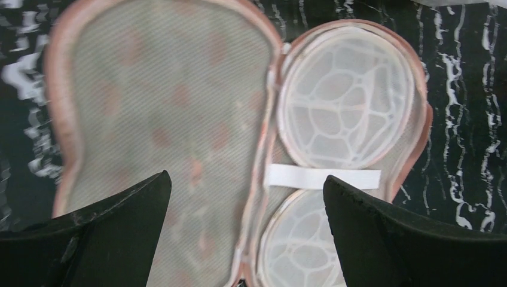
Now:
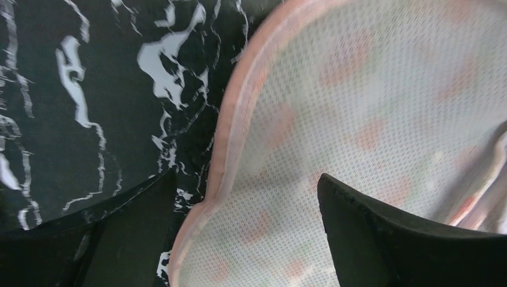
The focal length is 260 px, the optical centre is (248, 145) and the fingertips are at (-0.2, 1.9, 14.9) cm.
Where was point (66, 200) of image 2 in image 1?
out of view
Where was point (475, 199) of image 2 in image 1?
[265, 124]
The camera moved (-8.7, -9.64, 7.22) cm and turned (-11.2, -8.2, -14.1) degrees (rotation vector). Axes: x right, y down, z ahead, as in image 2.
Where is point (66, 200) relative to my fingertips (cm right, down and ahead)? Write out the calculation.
Match in image 1: out of view, so can't triangulate
Depth ~ 18.0 cm
Right of the camera ~ -12.9 cm
Down from the camera ~ 3.8 cm
Offset = (right, down, depth) - fingertips = (-12.9, 3.8, 18.0) - (-0.2, 1.9, 14.9) = (-12.7, 1.9, 3.1) cm
Is that point where the fingertips would close? no
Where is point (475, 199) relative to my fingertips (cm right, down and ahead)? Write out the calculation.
Match in image 1: (265, 124)
Lens distortion: small
Without the rotation = (265, 124) rotated by (11.2, 8.2, 14.1) degrees = (315, 81)
Shift in x = 315 - 475 = -160 px
Pixels from centre = 315 - 248 = 67 px
Depth = (focal length * move right - pixels from centre * move ahead) / shift = (260 * (-8.7) - 67 * 7.22) / (-160) = (-2262 - 483.74) / (-160) = -2745.74 / (-160) = 17.2 cm
Right of the camera ~ 15.3 cm
Down from the camera ~ 3.6 cm
Offset = (right, down, depth) - fingertips = (15.3, 3.6, 17.2) - (-0.2, 1.9, 14.9) = (15.5, 1.7, 2.3) cm
Is that point where the fingertips would close? no
